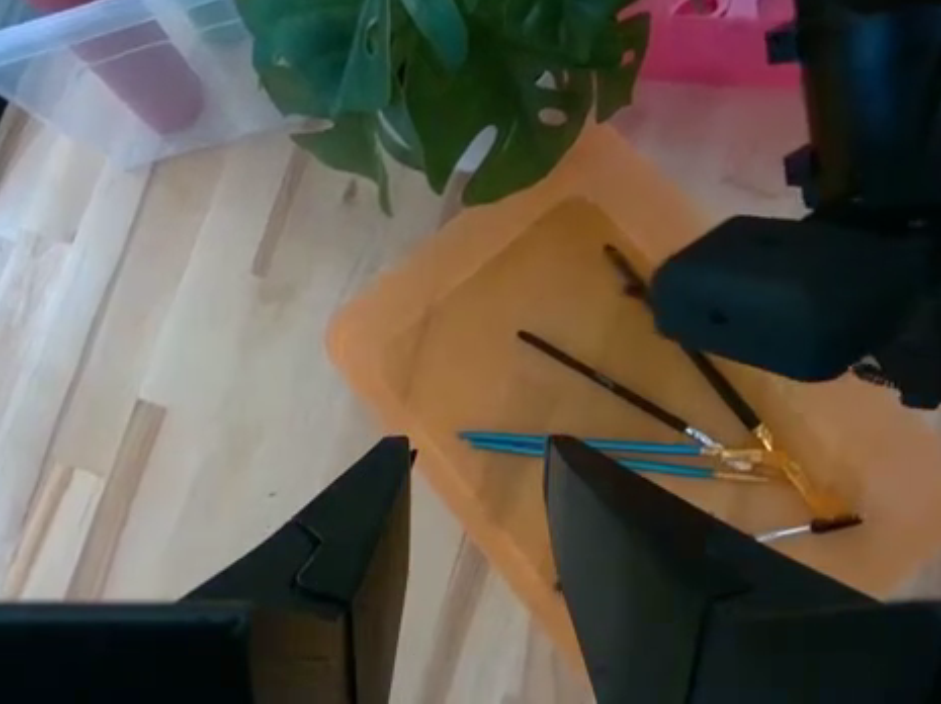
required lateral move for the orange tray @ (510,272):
right
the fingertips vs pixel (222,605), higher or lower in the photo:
higher
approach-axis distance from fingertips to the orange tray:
289 millimeters
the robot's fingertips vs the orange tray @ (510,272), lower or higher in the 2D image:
lower
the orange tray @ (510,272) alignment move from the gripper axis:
right: 43 millimeters, down: 38 millimeters
